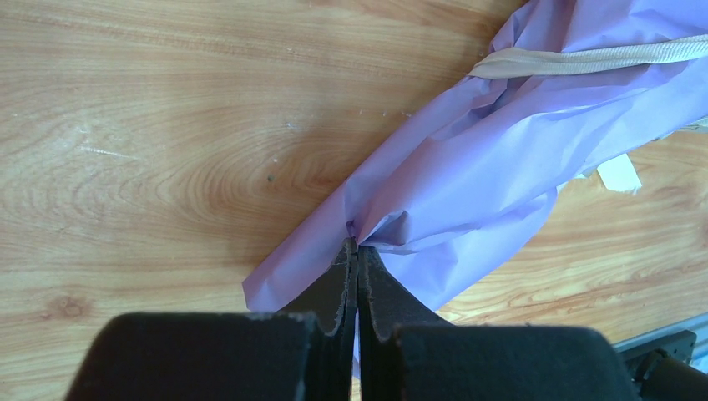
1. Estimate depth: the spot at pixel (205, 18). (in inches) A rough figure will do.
6
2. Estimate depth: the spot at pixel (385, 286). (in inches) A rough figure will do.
4
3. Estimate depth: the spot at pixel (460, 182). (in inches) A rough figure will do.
5
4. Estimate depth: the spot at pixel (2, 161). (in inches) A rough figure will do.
5
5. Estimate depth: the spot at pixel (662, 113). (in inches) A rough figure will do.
5
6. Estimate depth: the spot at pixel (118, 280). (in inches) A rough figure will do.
6
